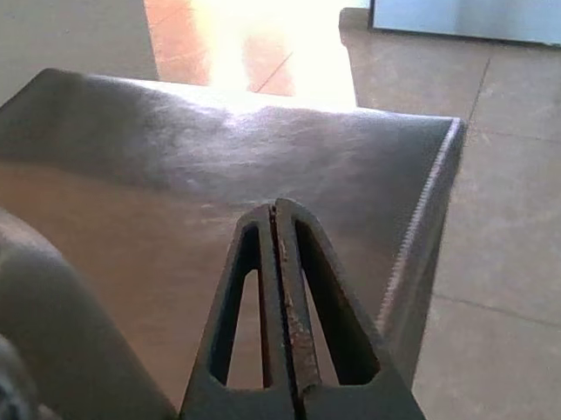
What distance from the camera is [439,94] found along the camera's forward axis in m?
1.718

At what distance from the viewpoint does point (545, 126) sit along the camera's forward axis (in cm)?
157.9

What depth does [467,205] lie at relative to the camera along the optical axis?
51.81 inches

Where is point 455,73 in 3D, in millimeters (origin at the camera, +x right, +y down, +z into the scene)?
(541, -425, 1827)

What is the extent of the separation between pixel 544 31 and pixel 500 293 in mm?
1043

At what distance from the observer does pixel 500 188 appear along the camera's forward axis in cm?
136.6

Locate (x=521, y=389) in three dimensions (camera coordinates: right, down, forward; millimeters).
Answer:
(389, 292, 927)

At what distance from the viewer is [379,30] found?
6.887 ft

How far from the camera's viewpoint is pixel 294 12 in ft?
7.548

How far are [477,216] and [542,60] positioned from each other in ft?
2.897

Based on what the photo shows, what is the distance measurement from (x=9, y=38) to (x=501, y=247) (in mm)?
993

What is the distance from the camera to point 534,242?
47.74 inches

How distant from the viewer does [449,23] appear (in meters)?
1.867

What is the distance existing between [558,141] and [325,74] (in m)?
0.713

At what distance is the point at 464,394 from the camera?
0.922m

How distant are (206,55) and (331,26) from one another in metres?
0.496

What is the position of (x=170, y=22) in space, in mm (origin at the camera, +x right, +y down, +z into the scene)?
(-454, -766, 2293)
